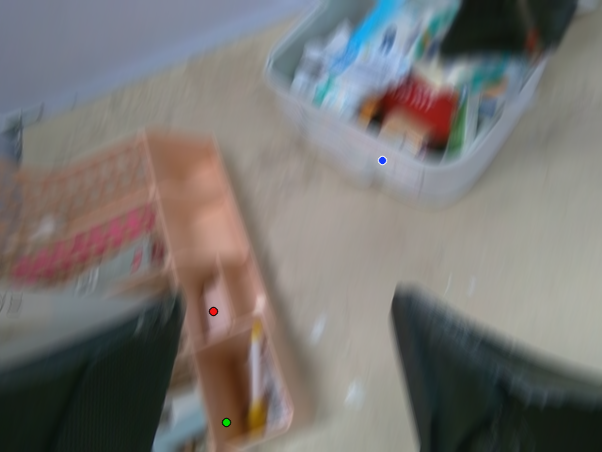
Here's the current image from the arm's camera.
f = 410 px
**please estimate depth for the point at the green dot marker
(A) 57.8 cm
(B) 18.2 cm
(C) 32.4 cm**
C

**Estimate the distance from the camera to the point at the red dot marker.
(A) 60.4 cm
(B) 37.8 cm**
B

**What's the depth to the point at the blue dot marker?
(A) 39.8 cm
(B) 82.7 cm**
A

